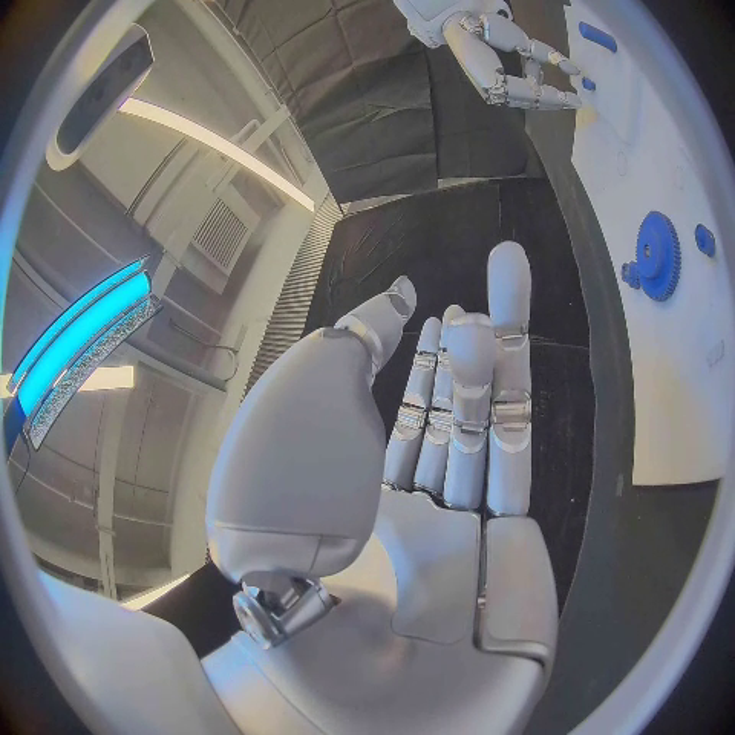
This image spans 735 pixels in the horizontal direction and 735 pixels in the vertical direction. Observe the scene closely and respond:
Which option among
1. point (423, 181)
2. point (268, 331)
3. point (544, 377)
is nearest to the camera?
point (544, 377)

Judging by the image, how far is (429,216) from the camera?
1.003 m

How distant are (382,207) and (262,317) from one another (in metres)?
1.230

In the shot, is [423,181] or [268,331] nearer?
[423,181]

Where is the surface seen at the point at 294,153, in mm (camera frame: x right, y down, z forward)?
(-942, -2134, 1950)

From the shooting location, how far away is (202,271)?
5.044 ft

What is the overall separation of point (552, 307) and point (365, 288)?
0.915 m

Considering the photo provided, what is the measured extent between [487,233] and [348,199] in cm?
97.3

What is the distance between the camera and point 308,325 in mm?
1331

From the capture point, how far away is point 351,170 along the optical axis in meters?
1.070

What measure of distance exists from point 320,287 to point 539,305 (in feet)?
4.195

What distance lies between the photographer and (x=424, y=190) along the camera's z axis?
3.381 ft

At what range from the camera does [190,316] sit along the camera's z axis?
1.539 metres

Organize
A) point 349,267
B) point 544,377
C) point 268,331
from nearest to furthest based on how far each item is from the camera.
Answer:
1. point 544,377
2. point 349,267
3. point 268,331

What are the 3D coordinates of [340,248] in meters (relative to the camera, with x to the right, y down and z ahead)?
(-0.212, -0.680, 1.372)

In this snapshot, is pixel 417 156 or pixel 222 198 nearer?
pixel 417 156

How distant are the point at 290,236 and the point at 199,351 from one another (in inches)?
52.90

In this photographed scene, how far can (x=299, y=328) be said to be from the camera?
1450mm

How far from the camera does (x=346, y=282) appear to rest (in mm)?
1229

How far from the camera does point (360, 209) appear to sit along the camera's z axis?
4.577ft

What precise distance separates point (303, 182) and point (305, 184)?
8.8cm

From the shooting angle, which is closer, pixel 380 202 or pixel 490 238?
pixel 490 238

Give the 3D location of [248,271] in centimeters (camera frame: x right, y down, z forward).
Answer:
(-132.9, -84.5, 194.4)
